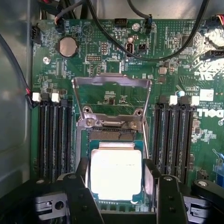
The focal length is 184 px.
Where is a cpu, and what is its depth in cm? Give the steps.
Location: (116, 175)
Opposite edges: (115, 201), (116, 142)
Apparent size = √((116 - 115)² + (201 - 142)²) = 59 px
Real size ≈ 4.5 cm
Depth = focal length · real size / apparent size = 184 · 4.5 / 59 = 14.0 cm
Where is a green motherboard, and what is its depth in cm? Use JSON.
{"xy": [92, 51], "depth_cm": 19.7}
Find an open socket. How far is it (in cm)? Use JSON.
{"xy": [110, 135], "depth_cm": 19.3}
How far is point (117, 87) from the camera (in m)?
0.196
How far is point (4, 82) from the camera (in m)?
0.162
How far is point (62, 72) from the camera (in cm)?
20.1
